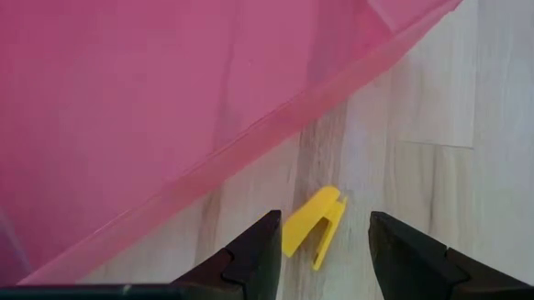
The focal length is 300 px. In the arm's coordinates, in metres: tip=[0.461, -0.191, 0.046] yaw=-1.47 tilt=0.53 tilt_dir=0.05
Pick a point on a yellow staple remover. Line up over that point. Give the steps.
Yellow staple remover: at (313, 223)
Going straight down, the gripper lands at: (315, 220)
Gap right in the image ≈ -0.001 m
Gap up in the image ≈ -0.002 m
Image right, in the arm's axes = (cos(yaw), sin(yaw)) = (cos(-1.47), sin(-1.47)) = (0.101, -0.995)
Image up, in the arm's axes = (-sin(yaw), cos(yaw)) = (0.995, 0.101)
Move = gap right * image right + gap up * image up = -0.001 * (0.101, -0.995) + (-0.002) * (0.995, 0.101) = (-0.002, 0.001) m
New position = tip + move = (0.461, -0.191) + (-0.002, 0.001) = (0.459, -0.190) m
Length of the move = sqrt((-0.002)^2 + 0.001^2) = 0.002 m
Lined up before moving (within 0.02 m)? 0.002 < 0.02, so yes
